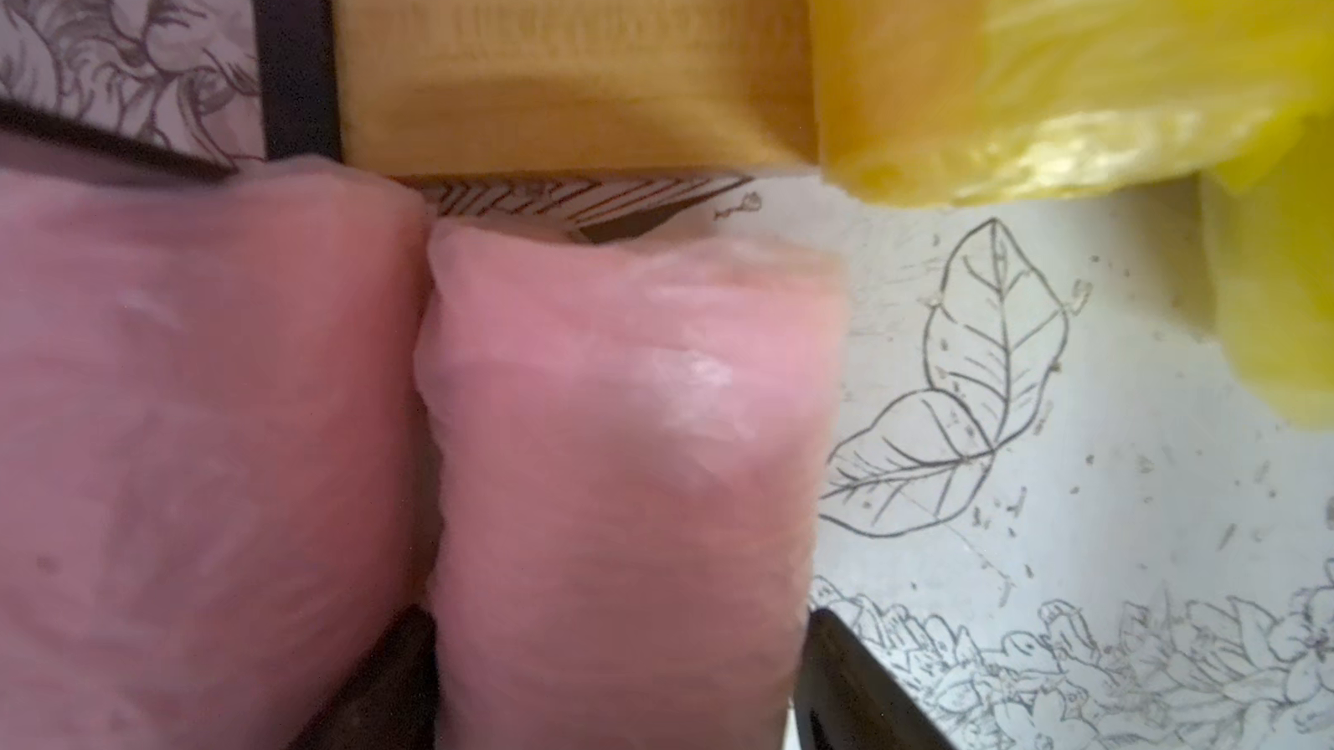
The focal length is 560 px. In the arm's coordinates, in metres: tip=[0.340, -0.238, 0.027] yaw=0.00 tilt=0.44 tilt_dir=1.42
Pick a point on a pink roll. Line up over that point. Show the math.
Pink roll: pixel (180, 690)
Spot straight below the gripper: (627, 637)
Offset right in the image ≈ -0.053 m
Offset up in the image ≈ 0.012 m (measured in the arm's xy plane; from this camera angle, the point appears below the landing spot)
Image right, in the arm's axes = (cos(yaw), sin(yaw)) = (cos(0.00), sin(0.00)) = (1.000, 0.000)
Image up, in the arm's axes = (-sin(yaw), cos(yaw)) = (0.000, 1.000)
Move = offset right * image right + offset up * image up = -0.053 * (1.000, 0.000) + 0.012 * (0.000, 1.000) = (-0.053, 0.012) m
Goal = tip + move = (0.340, -0.238) + (-0.053, 0.012) = (0.287, -0.226) m
Distance to move = sqrt((-0.053)^2 + 0.012^2) = 0.054 m
Lined up before moving (within 0.02 m)? 0.054 >= 0.02, so no
